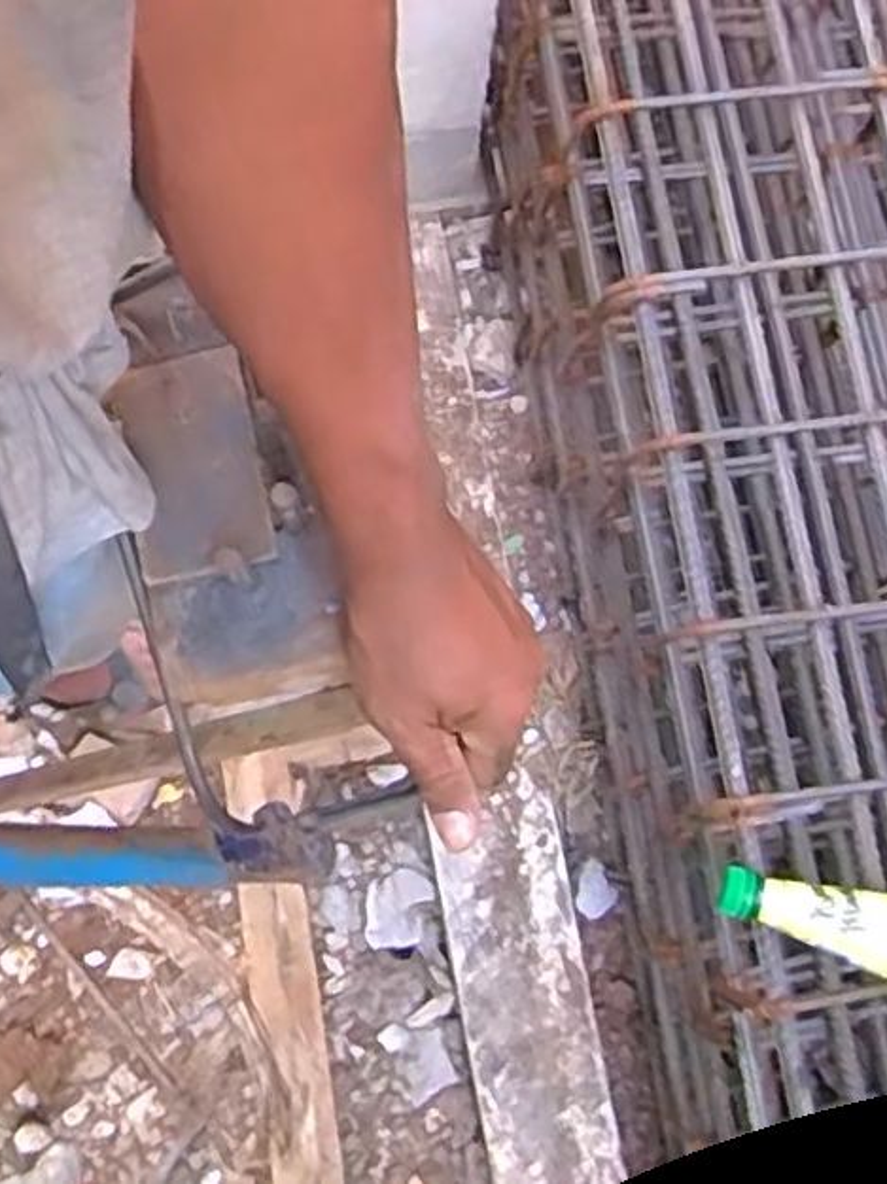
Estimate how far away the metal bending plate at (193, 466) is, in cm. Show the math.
Opposite edges: (171, 358), (215, 574)
Real span ~ 9.4 cm
Span in pixels = sqrt((215 - 171)**2 + (574 - 358)**2) = 220 px
Focal length ~ 1150 px
Depth = focal length * real span / span in pixels = 1150 * 9.4 / 220 = 49.1 cm
